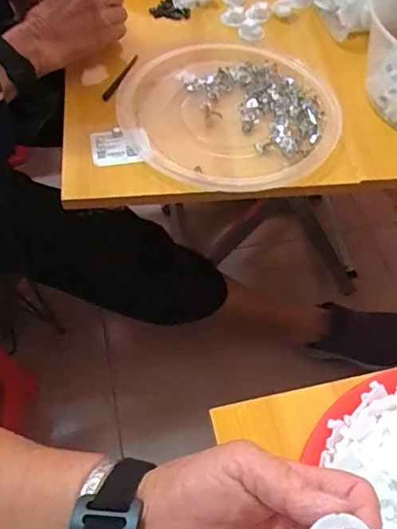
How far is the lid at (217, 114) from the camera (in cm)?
56.9
